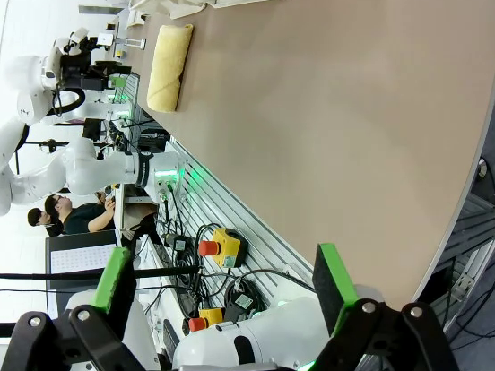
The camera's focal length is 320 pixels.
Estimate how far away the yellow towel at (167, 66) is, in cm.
77.0
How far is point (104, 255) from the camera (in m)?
1.369
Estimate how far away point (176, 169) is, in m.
1.157
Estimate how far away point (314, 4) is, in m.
0.362
